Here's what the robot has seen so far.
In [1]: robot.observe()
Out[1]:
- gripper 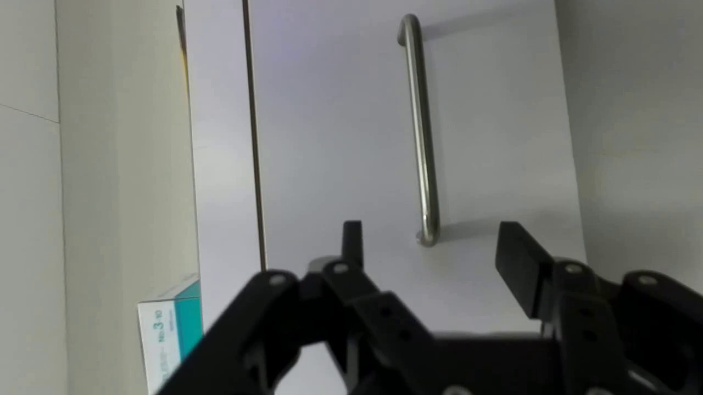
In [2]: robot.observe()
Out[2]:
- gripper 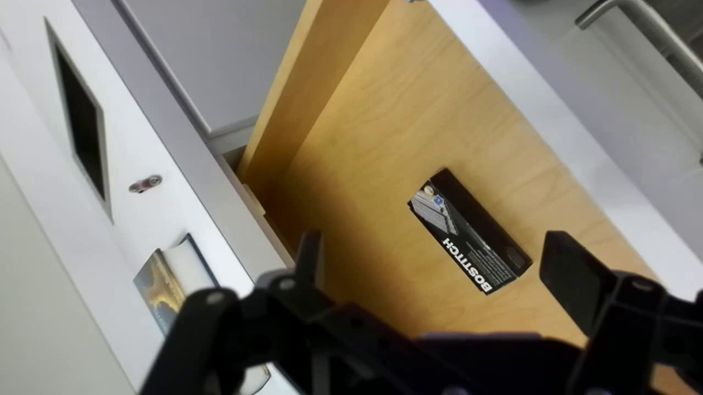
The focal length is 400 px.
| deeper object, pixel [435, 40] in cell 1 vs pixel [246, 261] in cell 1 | Pixel [246, 261] in cell 1 |
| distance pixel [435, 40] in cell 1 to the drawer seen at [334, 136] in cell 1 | 7 centimetres |
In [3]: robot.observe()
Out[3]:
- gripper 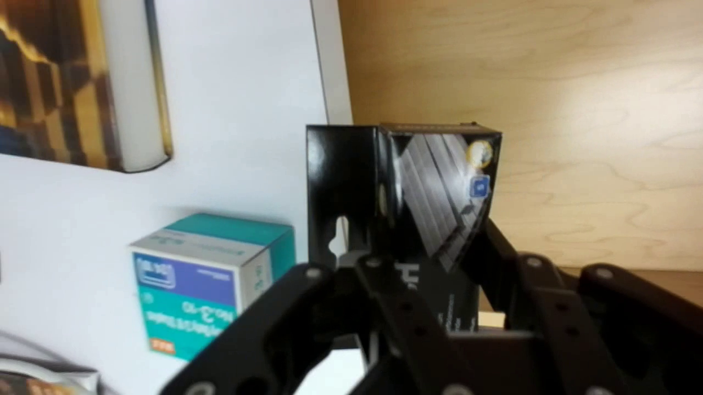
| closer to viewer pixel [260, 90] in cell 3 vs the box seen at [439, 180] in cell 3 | The box seen at [439, 180] in cell 3 |
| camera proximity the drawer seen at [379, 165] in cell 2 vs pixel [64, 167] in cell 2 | The drawer seen at [379, 165] in cell 2 |
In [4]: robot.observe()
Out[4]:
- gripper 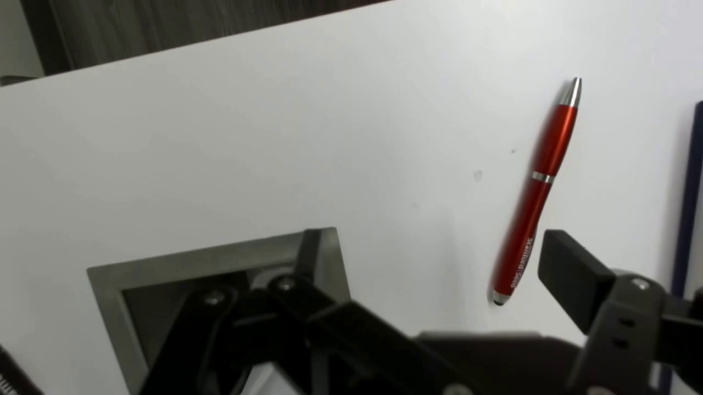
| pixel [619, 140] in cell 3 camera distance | 32 centimetres |
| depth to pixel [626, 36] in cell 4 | 22 centimetres |
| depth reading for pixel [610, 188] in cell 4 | 24 centimetres |
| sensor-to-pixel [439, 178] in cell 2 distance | 36 centimetres |
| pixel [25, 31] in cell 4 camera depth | 99 centimetres |
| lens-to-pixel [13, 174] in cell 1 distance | 73 centimetres |
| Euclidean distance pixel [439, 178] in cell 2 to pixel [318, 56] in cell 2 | 15 centimetres |
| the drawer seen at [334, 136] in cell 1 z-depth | 20 centimetres |
